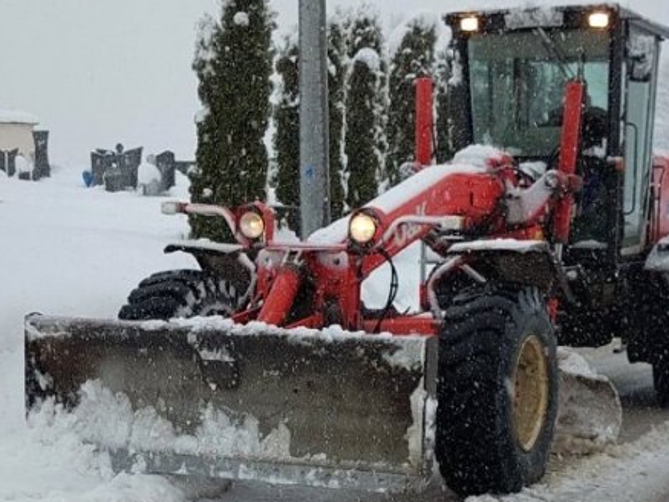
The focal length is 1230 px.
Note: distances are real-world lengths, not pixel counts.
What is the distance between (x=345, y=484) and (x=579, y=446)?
2094mm

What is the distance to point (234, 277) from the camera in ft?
22.3

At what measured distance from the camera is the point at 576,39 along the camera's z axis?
8.10m

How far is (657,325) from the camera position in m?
8.65

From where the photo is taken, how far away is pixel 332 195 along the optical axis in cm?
1764

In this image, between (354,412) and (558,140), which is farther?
(558,140)

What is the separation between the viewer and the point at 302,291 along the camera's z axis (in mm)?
6022

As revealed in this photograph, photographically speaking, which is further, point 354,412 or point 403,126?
point 403,126

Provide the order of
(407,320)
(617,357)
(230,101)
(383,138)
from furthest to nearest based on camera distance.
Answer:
(383,138) > (230,101) > (617,357) > (407,320)

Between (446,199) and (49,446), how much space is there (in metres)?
2.44

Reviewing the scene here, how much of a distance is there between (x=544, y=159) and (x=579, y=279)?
811 mm

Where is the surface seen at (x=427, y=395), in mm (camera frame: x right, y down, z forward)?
(390, 604, 5130)

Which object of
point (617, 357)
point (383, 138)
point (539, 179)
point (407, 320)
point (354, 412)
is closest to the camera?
point (354, 412)

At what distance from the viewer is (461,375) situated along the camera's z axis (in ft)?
18.1

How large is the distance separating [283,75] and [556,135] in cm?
938

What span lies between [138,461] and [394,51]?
14.7m

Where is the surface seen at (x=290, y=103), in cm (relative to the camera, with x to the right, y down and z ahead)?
(-60, -201, 1674)

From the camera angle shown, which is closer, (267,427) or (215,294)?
(267,427)

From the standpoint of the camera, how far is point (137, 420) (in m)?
5.64

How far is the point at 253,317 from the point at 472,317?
3.86 feet

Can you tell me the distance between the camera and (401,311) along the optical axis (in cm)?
723

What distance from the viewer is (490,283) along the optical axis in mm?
6041

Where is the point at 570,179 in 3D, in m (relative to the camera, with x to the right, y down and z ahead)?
(1.43, -0.43, 7.47)
